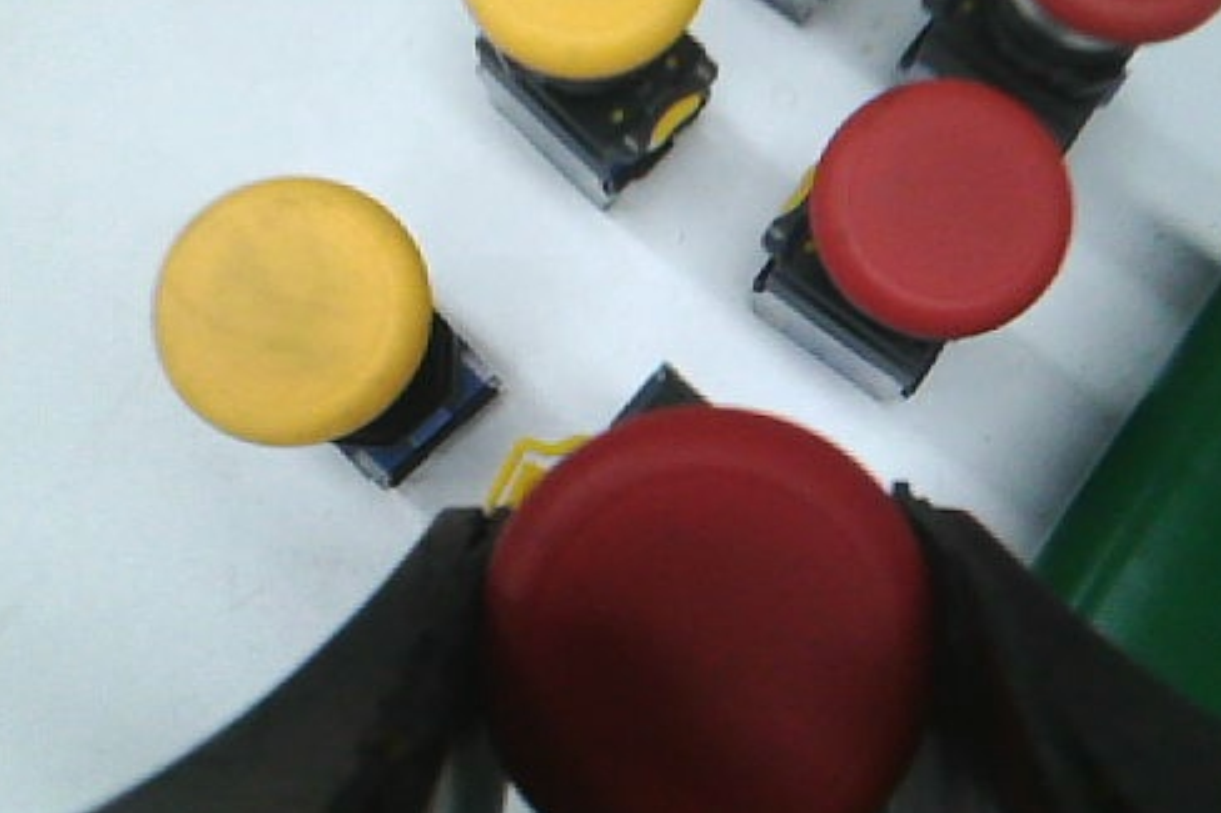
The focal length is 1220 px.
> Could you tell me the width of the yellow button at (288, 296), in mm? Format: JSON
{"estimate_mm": 38}
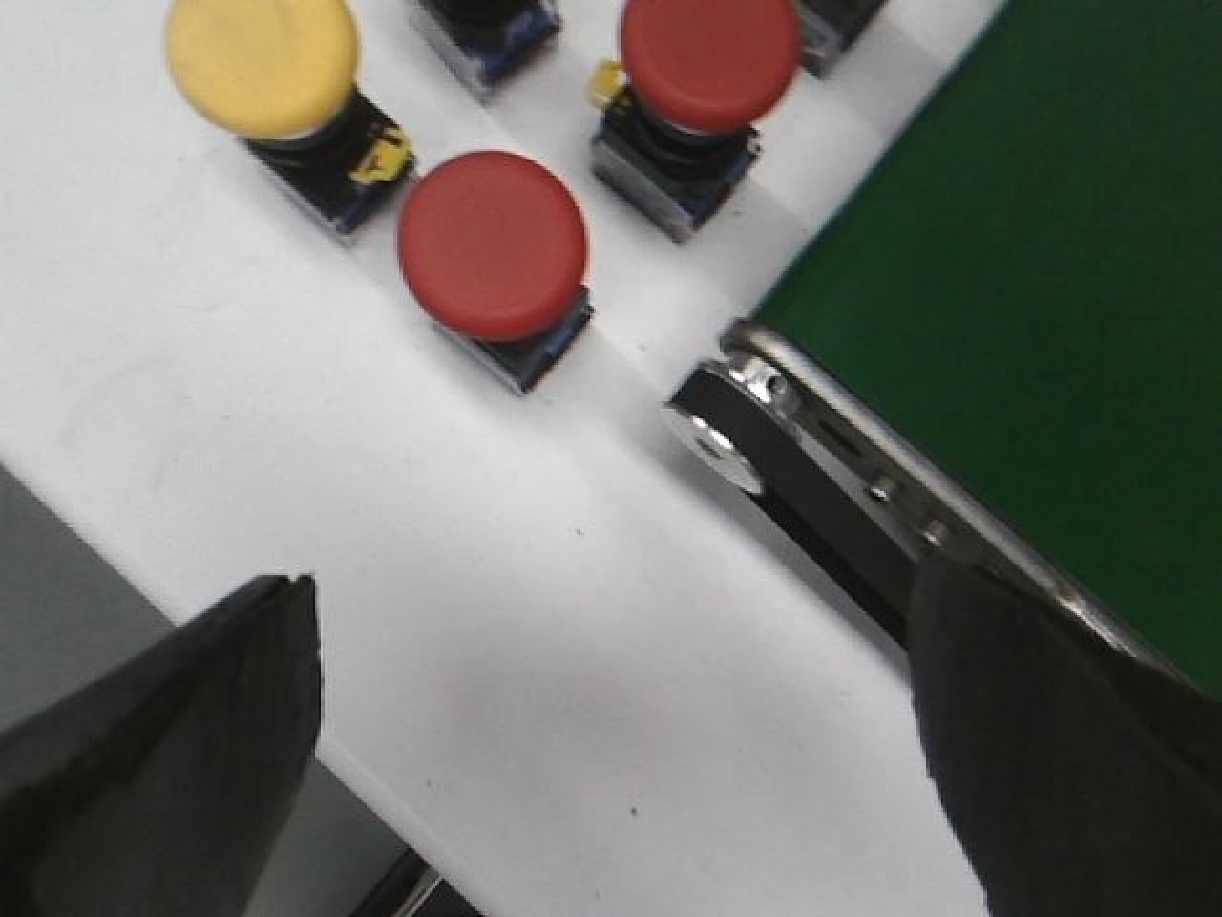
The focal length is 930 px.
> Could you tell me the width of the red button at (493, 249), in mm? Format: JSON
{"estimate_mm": 37}
